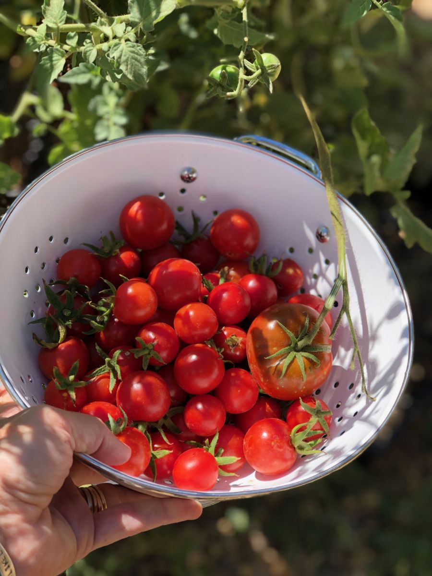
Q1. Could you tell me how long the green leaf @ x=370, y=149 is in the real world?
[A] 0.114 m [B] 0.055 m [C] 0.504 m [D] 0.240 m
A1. B

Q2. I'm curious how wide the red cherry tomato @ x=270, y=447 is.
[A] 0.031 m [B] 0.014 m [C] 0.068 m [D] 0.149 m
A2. A

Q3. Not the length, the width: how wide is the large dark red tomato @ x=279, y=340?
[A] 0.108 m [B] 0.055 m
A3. B

